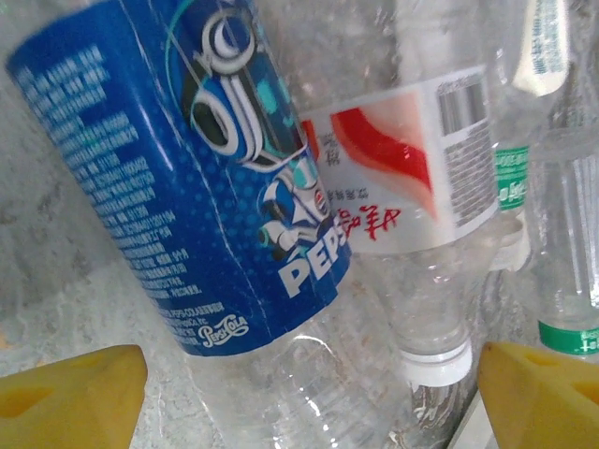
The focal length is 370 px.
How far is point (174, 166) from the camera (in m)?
0.072
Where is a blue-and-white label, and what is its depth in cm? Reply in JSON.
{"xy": [161, 98], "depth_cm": 6.9}
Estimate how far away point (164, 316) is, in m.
0.092
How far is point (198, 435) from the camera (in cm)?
14.0
